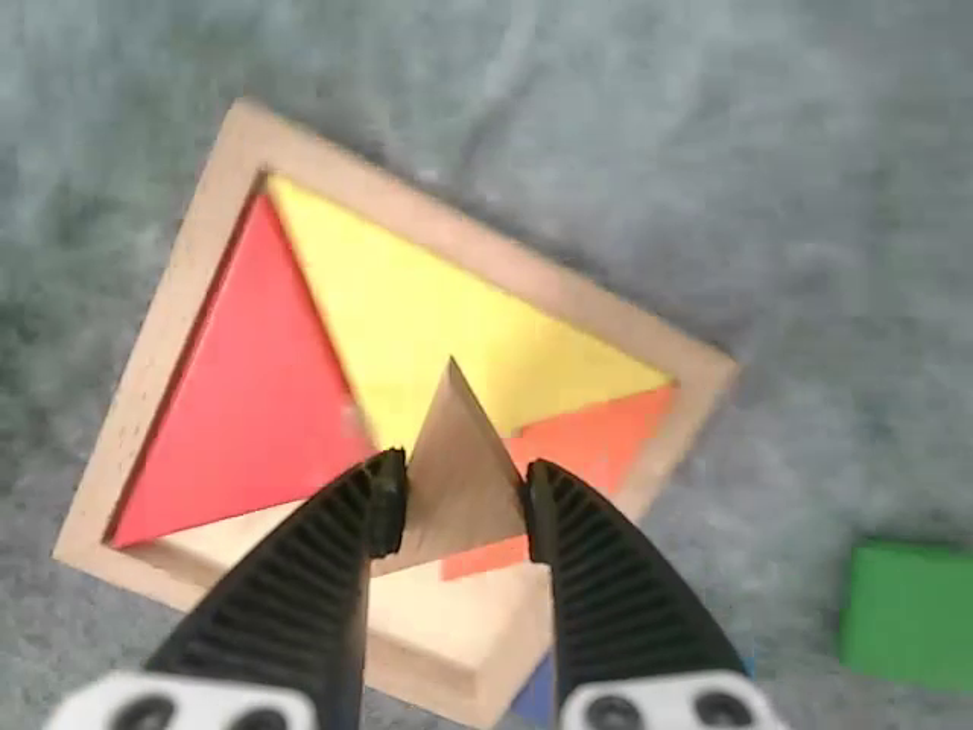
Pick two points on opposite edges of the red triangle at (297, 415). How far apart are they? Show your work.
Physical span ≈ 4.7 cm
Edges: (183, 368), (371, 446)
Span in the image = √((371 − 183)² + (446 − 368)²) = 204 px
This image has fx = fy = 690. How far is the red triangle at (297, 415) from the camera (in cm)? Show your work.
Distance = focal length × physical span / span in the image = 690 × 4.7 / 204 = 15.9 cm
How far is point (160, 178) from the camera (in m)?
0.153
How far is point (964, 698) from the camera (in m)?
0.199
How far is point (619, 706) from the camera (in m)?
0.076
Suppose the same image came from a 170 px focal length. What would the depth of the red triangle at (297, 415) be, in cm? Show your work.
Distance = focal length × physical span / span in the image = 170 × 4.7 / 204 = 3.9 cm
